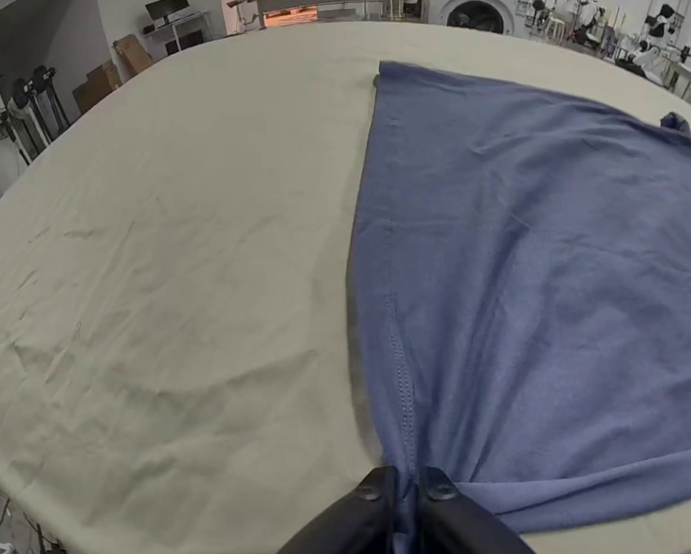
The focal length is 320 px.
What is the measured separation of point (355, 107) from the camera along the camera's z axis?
0.29 m

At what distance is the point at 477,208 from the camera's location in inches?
8.02

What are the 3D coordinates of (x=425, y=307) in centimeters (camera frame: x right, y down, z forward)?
(4.3, 1.6, 16.7)

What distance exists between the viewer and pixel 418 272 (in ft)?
0.59

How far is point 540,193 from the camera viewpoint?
0.695ft

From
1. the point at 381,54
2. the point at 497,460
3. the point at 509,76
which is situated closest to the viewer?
the point at 497,460

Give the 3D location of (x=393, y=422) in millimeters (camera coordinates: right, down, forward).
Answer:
(19, 62, 126)

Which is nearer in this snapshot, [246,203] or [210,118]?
[246,203]

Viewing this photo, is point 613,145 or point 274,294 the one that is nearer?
point 274,294

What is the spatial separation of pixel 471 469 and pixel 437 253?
0.12 meters

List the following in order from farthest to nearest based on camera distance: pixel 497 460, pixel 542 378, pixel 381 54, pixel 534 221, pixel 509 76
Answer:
pixel 381 54, pixel 509 76, pixel 534 221, pixel 542 378, pixel 497 460

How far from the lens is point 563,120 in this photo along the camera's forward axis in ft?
0.89

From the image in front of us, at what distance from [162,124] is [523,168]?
40.9cm

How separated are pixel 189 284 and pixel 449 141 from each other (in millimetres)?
227

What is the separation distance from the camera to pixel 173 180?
24.2 centimetres

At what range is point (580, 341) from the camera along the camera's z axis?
0.15 m

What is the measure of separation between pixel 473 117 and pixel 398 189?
13.2 cm

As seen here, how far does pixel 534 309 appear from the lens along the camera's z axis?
16.0 centimetres

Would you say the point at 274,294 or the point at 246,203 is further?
the point at 246,203

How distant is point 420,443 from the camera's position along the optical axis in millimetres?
128

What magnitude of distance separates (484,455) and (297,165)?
0.22 metres

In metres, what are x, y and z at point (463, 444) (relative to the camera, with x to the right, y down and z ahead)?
(0.053, 0.077, 0.127)

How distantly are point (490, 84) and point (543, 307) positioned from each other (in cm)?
32.4
